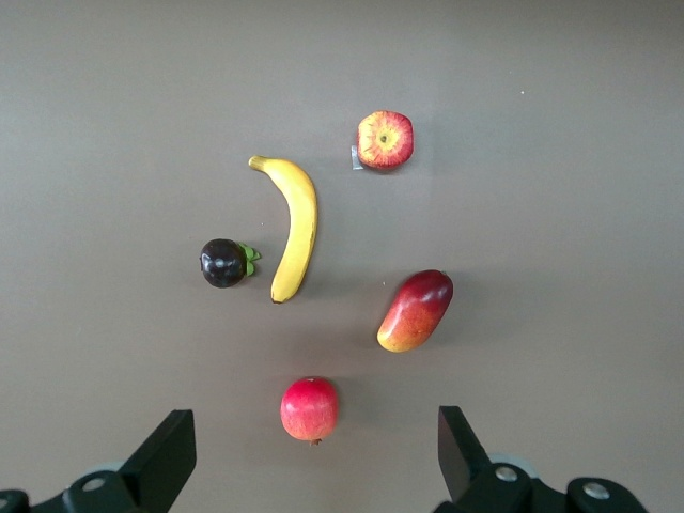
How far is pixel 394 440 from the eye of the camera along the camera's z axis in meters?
0.59

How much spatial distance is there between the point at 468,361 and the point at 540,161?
0.917ft

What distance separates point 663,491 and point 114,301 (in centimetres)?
81.8

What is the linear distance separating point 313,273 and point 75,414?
1.350 feet

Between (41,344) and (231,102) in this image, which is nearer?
(231,102)

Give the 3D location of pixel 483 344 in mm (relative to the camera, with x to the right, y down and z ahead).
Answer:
(188, 114, 563)

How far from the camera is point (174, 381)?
0.59m

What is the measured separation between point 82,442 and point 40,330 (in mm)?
178

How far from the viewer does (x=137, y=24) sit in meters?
0.52

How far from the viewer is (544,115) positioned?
0.52 meters

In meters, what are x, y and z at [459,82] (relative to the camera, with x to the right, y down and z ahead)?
(0.142, -0.223, 0.515)

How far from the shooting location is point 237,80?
1.714ft

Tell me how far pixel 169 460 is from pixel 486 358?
0.51 metres

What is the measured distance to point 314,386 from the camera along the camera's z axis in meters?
0.54

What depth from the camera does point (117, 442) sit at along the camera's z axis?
1.984 ft

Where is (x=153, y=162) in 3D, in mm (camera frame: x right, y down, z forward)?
(-252, -129, 542)

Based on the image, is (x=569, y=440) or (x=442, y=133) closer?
(x=442, y=133)

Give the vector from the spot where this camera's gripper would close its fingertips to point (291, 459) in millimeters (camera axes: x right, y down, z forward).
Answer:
(-68, 226, 435)

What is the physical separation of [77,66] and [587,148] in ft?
2.16

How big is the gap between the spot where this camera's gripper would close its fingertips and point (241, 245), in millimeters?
403

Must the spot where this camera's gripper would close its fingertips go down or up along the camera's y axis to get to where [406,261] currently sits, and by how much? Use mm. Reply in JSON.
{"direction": "up", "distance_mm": 62}

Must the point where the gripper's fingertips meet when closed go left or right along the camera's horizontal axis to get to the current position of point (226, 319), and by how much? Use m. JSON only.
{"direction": "left", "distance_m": 0.154}

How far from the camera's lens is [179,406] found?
59.3cm

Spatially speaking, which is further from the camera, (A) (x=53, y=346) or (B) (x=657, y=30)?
(A) (x=53, y=346)

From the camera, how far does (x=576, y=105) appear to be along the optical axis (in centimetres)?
51.4
